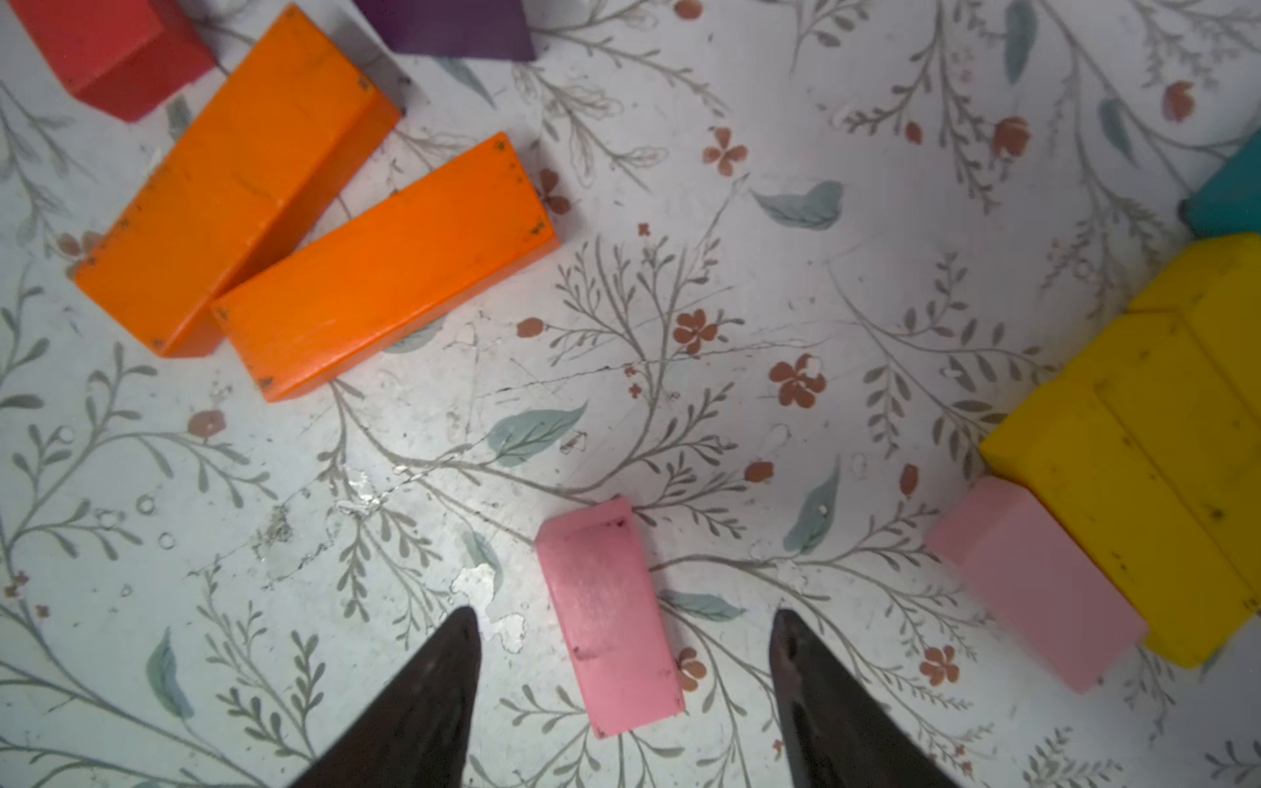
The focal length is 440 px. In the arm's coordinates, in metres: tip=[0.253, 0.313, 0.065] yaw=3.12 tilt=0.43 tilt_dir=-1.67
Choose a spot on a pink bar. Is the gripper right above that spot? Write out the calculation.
Pink bar: pixel (610, 613)
Where the gripper would land: (624, 571)
Gap right in the image ≈ -0.004 m
Gap up in the image ≈ -0.012 m
Image right, in the arm's axes = (cos(yaw), sin(yaw)) = (cos(3.12), sin(3.12)) = (-1.000, 0.022)
Image up, in the arm's axes = (-sin(yaw), cos(yaw)) = (-0.022, -1.000)
Move = gap right × image right + gap up × image up = -0.004 × (-1.000, 0.022) + (-0.012) × (-0.022, -1.000) = (0.004, 0.012) m
Goal = tip + move = (0.253, 0.313) + (0.004, 0.012) = (0.257, 0.325) m
Distance to move = √(0.004² + 0.012²) = 0.013 m
Lined up (within 0.02 m)? 0.013 < 0.02, so yes
